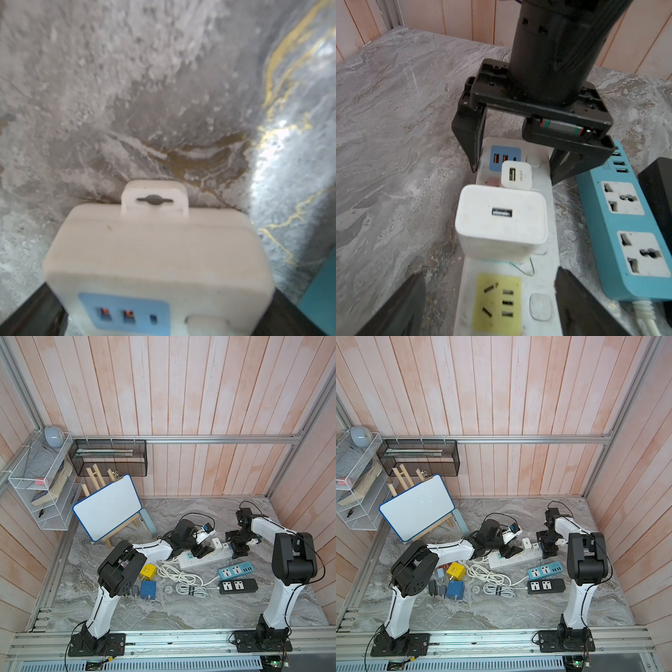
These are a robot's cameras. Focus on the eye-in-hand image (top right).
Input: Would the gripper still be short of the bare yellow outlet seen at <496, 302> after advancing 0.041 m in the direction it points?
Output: no
